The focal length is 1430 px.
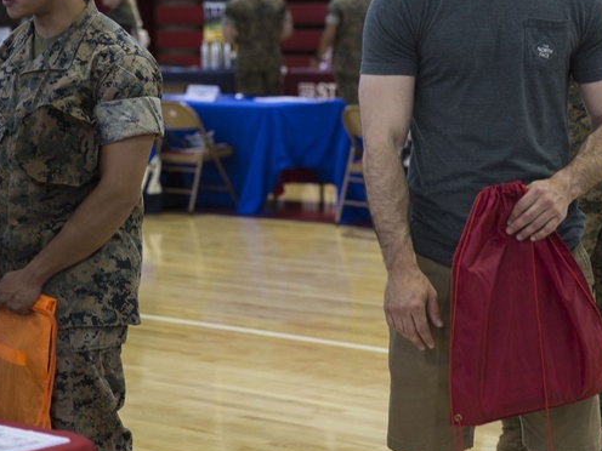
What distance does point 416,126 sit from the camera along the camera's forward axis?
2860 millimetres

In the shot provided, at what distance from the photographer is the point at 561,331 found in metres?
2.73

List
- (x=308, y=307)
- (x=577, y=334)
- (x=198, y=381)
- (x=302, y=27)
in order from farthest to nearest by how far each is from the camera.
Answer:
(x=302, y=27) > (x=308, y=307) > (x=198, y=381) > (x=577, y=334)

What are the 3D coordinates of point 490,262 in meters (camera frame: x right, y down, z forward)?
(0.36, 0.07, 2.68)

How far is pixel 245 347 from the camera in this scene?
6076mm

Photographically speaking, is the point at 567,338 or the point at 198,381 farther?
the point at 198,381

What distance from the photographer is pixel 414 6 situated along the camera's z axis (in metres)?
2.77

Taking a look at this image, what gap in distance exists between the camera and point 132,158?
283 centimetres

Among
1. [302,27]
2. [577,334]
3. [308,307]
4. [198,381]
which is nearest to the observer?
[577,334]

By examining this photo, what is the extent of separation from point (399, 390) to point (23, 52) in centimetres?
104

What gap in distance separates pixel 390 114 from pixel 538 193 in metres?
0.33

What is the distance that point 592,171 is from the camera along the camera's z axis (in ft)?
9.12

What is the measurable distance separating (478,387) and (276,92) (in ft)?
30.6

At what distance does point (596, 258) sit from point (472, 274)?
56.7 inches

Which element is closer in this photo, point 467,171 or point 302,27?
point 467,171

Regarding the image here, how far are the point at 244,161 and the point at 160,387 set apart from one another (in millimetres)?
4979

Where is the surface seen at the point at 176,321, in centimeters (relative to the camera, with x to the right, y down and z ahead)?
(-58, 45, 663)

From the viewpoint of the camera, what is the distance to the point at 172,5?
16969mm

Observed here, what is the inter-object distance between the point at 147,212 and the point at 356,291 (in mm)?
3360

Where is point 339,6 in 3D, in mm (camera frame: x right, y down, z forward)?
(311, -1779, 11525)

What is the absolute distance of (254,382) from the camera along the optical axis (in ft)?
18.0

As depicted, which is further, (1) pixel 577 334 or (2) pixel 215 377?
(2) pixel 215 377

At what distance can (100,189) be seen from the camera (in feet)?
9.30
